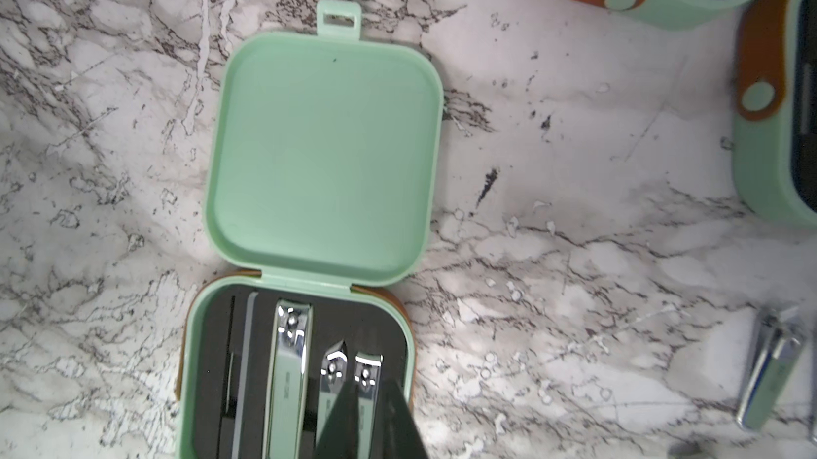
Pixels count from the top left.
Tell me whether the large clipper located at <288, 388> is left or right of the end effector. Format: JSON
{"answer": "left"}
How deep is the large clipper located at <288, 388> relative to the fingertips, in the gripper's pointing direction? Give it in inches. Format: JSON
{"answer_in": 1.8}
